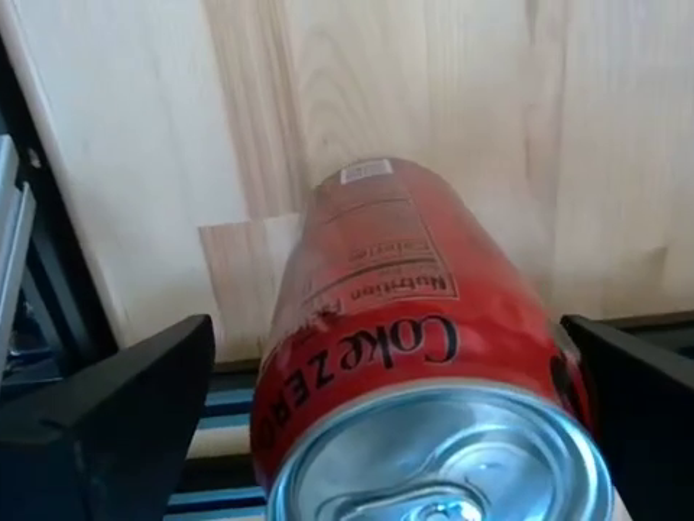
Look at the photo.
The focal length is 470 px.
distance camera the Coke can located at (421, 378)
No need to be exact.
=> about 0.07 m
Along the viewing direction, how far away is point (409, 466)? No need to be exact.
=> about 0.07 m
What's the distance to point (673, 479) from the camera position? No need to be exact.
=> about 0.08 m
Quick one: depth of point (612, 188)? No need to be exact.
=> about 0.18 m
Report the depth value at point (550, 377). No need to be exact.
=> about 0.07 m
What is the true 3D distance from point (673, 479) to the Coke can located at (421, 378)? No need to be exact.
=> about 0.05 m
